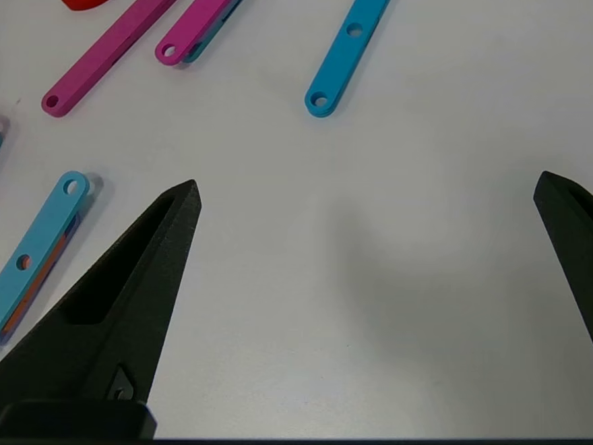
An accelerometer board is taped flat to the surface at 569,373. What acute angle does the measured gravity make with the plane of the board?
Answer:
90°.
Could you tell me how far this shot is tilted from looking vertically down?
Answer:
21°.
